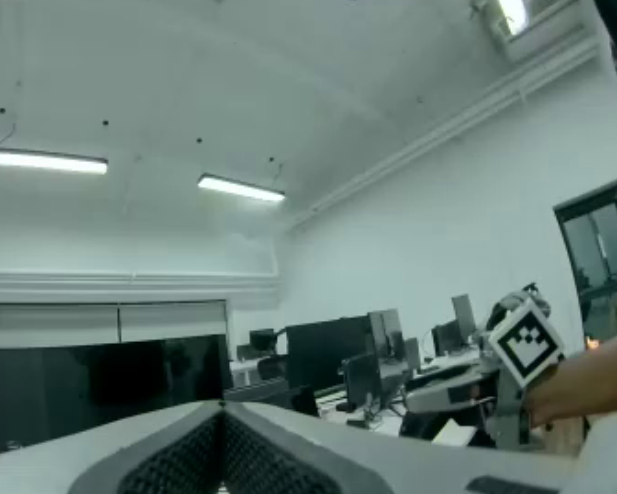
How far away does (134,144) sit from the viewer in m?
2.765

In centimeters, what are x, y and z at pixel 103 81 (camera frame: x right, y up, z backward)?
(-178.9, 163.9, -193.1)

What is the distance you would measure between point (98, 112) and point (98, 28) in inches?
37.78

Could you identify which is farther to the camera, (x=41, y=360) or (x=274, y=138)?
(x=274, y=138)

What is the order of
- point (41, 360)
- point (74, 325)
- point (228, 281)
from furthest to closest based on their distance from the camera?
point (228, 281) > point (74, 325) > point (41, 360)

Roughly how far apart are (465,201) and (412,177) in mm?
770

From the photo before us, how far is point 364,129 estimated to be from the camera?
3.803 metres

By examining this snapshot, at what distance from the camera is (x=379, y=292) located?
4016mm

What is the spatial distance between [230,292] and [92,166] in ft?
10.057

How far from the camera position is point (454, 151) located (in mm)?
3456

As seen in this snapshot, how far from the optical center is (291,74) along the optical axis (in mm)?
2632

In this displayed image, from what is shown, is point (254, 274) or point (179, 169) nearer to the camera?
point (179, 169)

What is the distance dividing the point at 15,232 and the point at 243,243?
3.642 metres

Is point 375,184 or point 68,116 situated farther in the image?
point 375,184

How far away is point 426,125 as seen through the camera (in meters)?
3.517

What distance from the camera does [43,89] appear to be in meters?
1.628

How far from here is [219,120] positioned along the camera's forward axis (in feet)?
9.751

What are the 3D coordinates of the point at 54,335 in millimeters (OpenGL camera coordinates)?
(-3433, -1221, -2638)

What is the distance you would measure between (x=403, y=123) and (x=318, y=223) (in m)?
1.989

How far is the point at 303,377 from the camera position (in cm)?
142.4

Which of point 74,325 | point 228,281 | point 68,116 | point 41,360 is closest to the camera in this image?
point 41,360

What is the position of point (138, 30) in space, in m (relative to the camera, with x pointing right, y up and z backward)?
(-1.238, 1.845, -1.677)

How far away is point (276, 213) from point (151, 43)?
3771 mm
